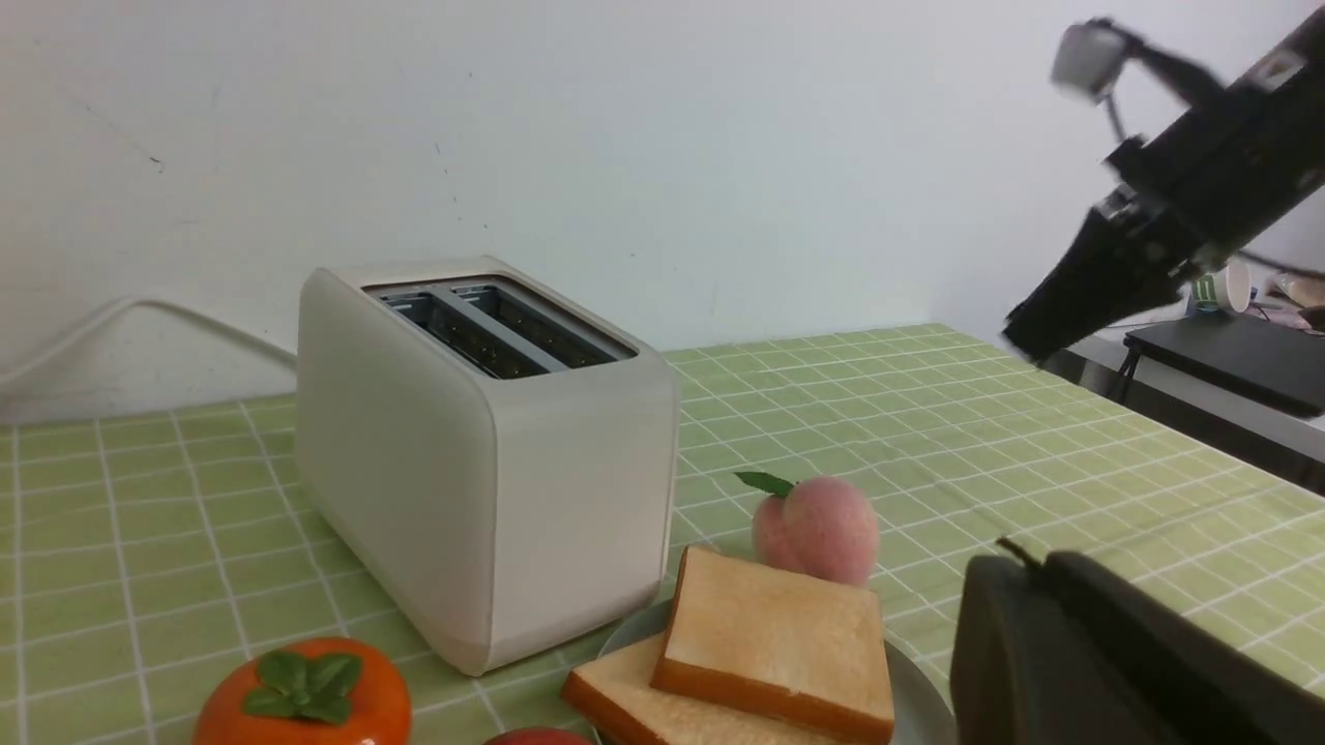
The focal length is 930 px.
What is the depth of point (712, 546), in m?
0.629
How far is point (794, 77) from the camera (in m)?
0.900
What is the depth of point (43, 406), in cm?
67.4
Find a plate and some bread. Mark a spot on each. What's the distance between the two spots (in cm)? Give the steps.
Plate: at (926, 712), depth ≈ 48.3 cm
Bread: at (774, 653), depth ≈ 46.5 cm
Offset in the image plane ≈ 8.8 cm
Depth offset = 48.3 - 46.5 = 1.8 cm
Distance = √(offset in the image plane² + depth offset²) = √(8.8² + 1.8²) = 9.0 cm
